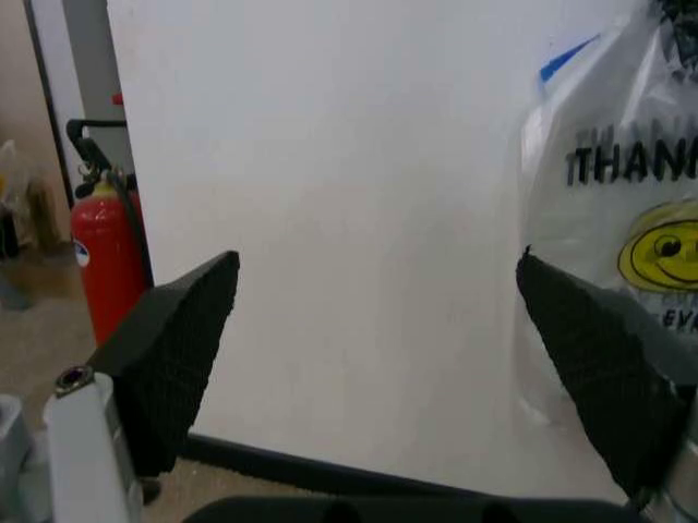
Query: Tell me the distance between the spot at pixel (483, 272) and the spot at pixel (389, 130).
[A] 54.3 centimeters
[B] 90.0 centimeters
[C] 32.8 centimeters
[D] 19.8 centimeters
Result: D
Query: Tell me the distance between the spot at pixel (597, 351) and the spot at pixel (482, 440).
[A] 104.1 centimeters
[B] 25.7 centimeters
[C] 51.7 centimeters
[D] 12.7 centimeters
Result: C
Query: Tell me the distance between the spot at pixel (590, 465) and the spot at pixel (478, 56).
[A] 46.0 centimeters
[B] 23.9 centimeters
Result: A
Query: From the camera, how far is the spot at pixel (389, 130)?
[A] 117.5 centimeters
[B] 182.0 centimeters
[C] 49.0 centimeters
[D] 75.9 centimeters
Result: C
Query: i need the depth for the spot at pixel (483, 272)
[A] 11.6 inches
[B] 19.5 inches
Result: B
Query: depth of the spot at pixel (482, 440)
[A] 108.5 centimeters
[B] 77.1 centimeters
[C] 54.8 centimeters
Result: C
